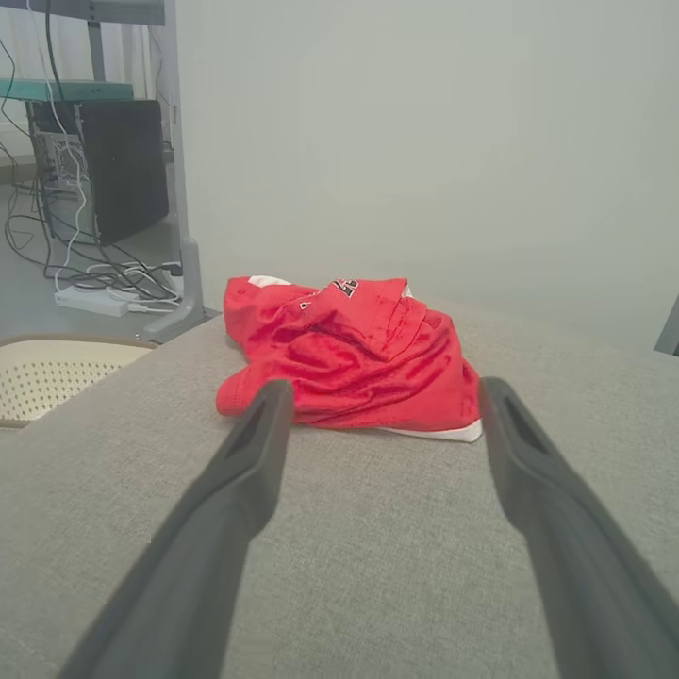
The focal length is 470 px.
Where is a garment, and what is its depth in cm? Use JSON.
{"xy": [355, 354], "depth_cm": 32.4}
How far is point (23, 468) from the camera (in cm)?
26.5
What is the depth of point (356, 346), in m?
0.332
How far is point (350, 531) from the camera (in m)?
0.239
